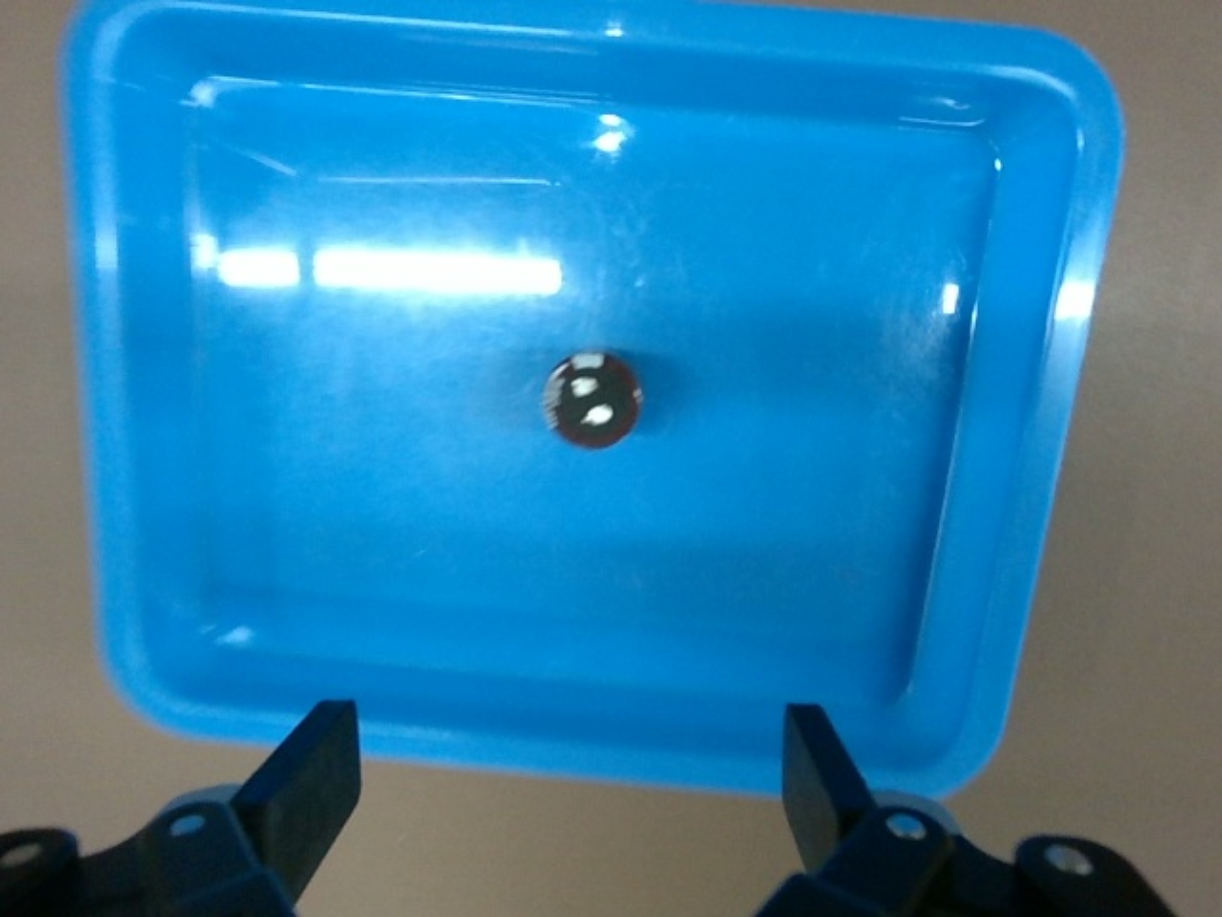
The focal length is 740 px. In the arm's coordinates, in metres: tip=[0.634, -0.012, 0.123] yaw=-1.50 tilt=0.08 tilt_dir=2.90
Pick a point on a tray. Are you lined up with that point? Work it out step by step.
Tray: pixel (346, 497)
Where the gripper would land: (598, 571)
Gap right in the image ≈ -0.097 m
Gap up in the image ≈ 0.031 m
Image right, in the arm's axes = (cos(yaw), sin(yaw)) = (cos(-1.50), sin(-1.50)) = (0.071, -0.997)
Image up, in the arm's axes = (-sin(yaw), cos(yaw)) = (0.997, 0.071)
Move = gap right * image right + gap up * image up = -0.097 * (0.071, -0.997) + 0.031 * (0.997, 0.071) = (0.024, 0.099) m
Target = tip + move = (0.634, -0.012) + (0.024, 0.099) = (0.658, 0.087) m
Distance to move = sqrt(0.024^2 + 0.099^2) = 0.102 m
Lined up (within 0.02 m)? 0.102 >= 0.02, so no
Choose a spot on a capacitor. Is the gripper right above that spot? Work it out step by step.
Capacitor: pixel (594, 400)
Where the gripper would land: (598, 571)
Gap right in the image ≈ 0.003 m
Gap up in the image ≈ 0.071 m
Image right, in the arm's axes = (cos(yaw), sin(yaw)) = (cos(-1.50), sin(-1.50)) = (0.071, -0.997)
Image up, in the arm's axes = (-sin(yaw), cos(yaw)) = (0.997, 0.071)
Move = gap right * image right + gap up * image up = 0.003 * (0.071, -0.997) + 0.071 * (0.997, 0.071) = (0.071, 0.002) m
Target = tip + move = (0.634, -0.012) + (0.071, 0.002) = (0.705, -0.010) m
Distance to move = sqrt(0.071^2 + 0.002^2) = 0.071 m
Lined up (within 0.02 m)? 0.071 >= 0.02, so no
